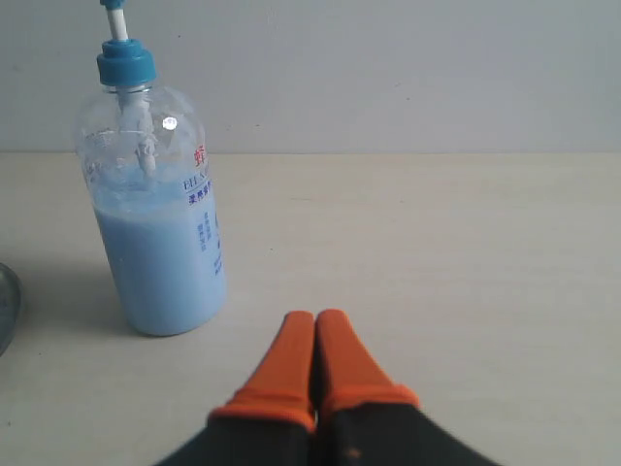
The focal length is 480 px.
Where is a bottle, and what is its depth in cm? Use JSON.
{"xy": [160, 233], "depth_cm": 33.5}
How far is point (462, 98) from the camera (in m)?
0.63
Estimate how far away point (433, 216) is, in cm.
53.0
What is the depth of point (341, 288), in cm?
42.8
